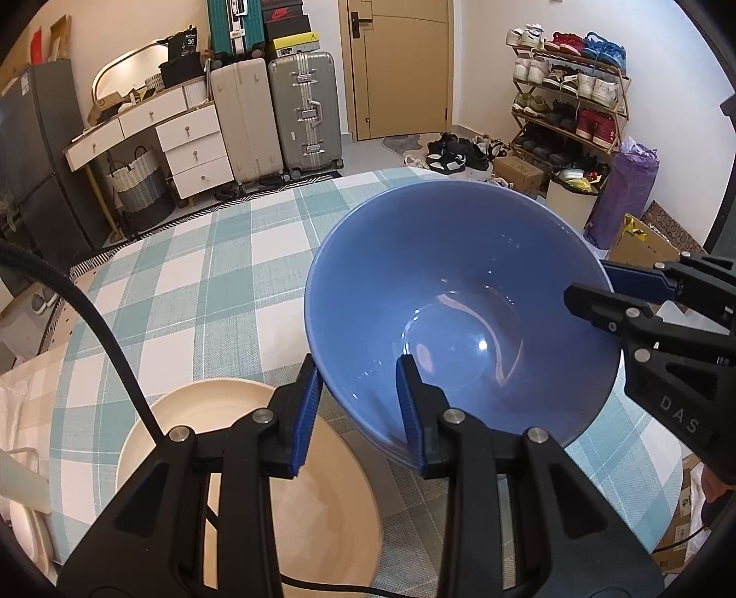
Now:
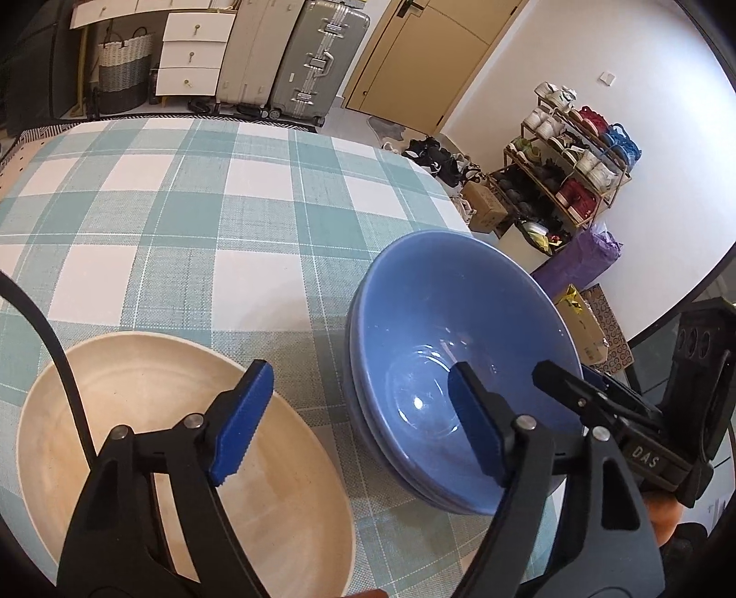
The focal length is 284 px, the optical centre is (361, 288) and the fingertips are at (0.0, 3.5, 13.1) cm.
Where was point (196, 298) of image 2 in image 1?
[247, 351]
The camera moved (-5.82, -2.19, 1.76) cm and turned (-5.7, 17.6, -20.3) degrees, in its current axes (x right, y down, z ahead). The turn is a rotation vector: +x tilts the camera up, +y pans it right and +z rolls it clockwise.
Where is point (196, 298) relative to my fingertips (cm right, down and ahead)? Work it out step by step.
Match in image 1: (247, 351)
Lens distortion: too large to triangulate
Depth ~ 16.6 cm
Right of the camera ~ -11.0 cm
Down from the camera ~ 0.7 cm
From the fingertips = (right, down, depth) - fingertips = (-11.0, 0.7, 16.6) - (0.0, 3.5, 13.1) = (-11.0, -2.8, 3.5) cm
Between the fingers? no
